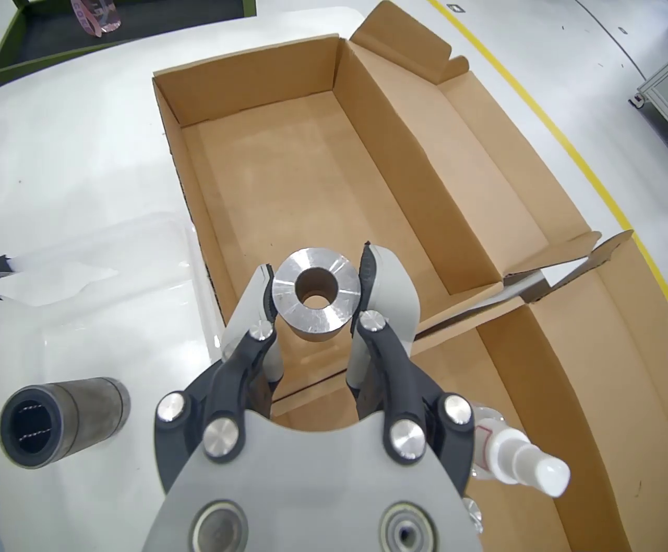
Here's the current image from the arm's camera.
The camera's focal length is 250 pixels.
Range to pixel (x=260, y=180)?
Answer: 0.280 meters
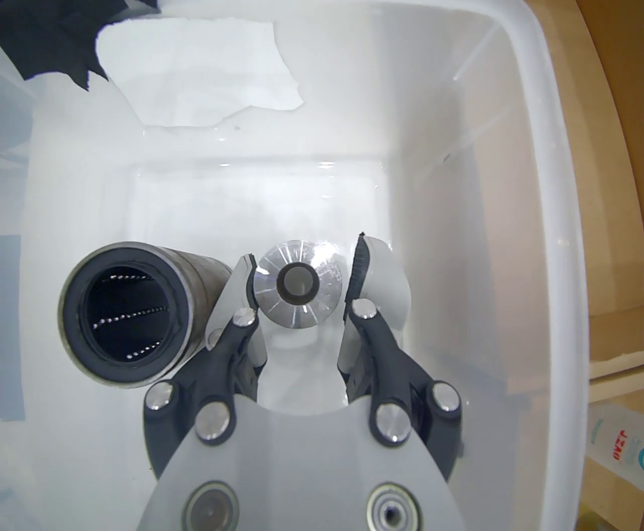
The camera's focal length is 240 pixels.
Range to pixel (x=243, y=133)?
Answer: 0.131 meters
